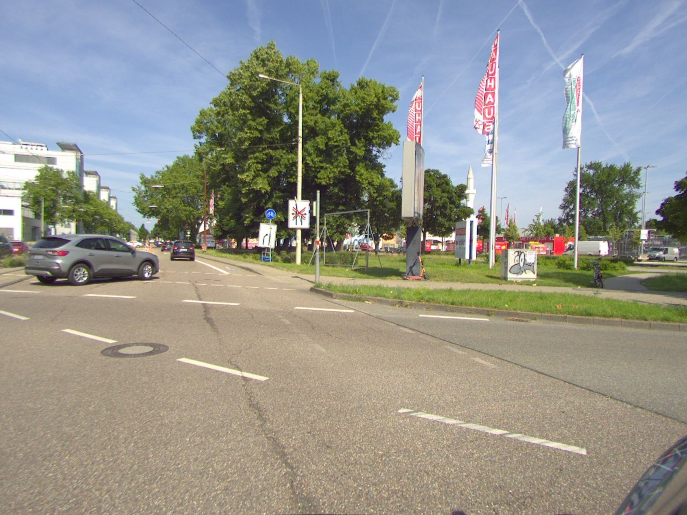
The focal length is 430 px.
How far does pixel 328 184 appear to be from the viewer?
149 feet

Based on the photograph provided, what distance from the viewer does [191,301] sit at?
1047cm

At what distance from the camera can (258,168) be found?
1754 inches

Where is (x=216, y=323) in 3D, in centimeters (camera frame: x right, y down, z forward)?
(-236, 118, 784)

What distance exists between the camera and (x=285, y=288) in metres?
14.5

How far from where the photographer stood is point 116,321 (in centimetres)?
766

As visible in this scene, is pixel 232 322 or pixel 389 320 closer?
pixel 232 322

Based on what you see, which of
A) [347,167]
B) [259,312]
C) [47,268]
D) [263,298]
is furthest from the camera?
[347,167]

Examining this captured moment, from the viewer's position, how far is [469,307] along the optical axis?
1049 centimetres

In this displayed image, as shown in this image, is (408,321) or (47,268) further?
(47,268)

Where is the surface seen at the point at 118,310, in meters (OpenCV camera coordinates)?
(-4.75, 1.09, 8.81)

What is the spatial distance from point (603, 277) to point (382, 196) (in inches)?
1033

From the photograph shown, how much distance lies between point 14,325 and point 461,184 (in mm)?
39613

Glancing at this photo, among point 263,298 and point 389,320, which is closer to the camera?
point 389,320

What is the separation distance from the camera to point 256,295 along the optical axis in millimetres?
12247

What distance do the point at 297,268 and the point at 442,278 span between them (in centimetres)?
736

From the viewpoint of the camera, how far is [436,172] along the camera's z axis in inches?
1631

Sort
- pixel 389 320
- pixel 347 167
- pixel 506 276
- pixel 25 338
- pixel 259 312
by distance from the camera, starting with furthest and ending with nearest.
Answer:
1. pixel 347 167
2. pixel 506 276
3. pixel 259 312
4. pixel 389 320
5. pixel 25 338

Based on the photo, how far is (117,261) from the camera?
48.3ft

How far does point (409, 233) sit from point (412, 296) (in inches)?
299

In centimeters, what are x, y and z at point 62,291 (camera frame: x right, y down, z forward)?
(-796, 93, 1174)

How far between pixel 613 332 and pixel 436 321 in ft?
10.4

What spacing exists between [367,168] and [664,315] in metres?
36.7
